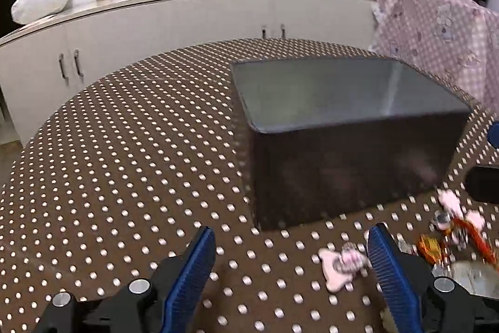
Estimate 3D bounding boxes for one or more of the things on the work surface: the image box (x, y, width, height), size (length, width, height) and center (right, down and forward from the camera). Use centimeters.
1. pink hair tie: [319, 243, 51, 50], [2.6, 2.1, 1.8], [4.6, 5.0, 12.8] cm

